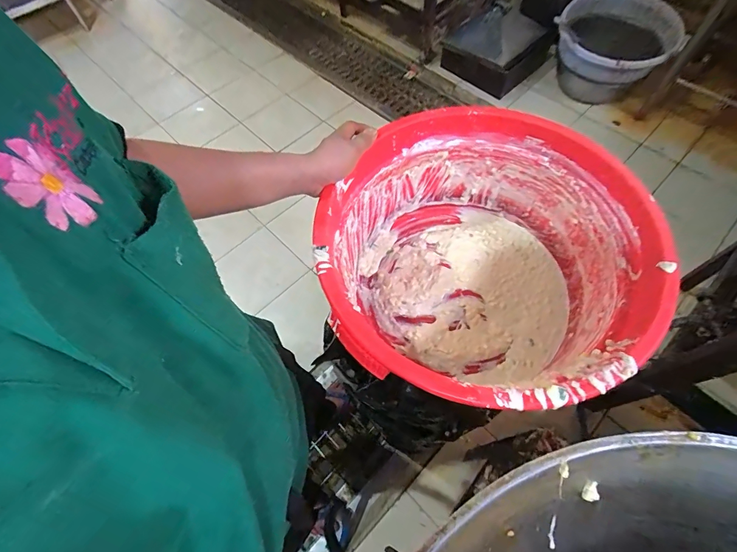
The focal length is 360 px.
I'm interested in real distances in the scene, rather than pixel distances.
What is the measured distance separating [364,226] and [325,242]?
16.4 centimetres

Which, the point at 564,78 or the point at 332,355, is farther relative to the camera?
the point at 564,78

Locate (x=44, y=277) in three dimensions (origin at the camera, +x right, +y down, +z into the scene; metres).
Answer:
(-0.142, 0.001, 0.158)

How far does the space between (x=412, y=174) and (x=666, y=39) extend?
5.655 feet

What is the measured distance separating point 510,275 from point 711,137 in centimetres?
174.9

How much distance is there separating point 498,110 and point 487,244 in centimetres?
22.5

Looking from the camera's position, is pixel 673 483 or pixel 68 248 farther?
pixel 673 483

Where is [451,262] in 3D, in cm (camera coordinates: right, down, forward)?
(15.0, -2.4, 65.6)

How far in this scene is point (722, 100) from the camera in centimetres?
157.1

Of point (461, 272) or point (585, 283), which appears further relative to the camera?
point (461, 272)

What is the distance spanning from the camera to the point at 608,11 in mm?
1354

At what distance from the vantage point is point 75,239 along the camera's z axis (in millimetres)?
174

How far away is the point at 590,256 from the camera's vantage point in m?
0.551

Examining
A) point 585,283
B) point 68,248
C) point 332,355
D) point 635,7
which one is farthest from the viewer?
point 635,7

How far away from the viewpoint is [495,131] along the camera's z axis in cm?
57.9

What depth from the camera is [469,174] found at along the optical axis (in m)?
0.649

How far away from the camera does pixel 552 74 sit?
6.340ft

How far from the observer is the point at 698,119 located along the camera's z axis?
167.7 cm

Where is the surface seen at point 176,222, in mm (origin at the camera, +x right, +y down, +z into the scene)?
(-123, -34, 232)

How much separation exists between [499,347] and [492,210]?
10.60 inches

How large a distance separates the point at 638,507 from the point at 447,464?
73.5 centimetres

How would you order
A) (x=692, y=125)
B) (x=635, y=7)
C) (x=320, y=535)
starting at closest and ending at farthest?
1. (x=320, y=535)
2. (x=635, y=7)
3. (x=692, y=125)

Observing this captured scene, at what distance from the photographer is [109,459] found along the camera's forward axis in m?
0.168
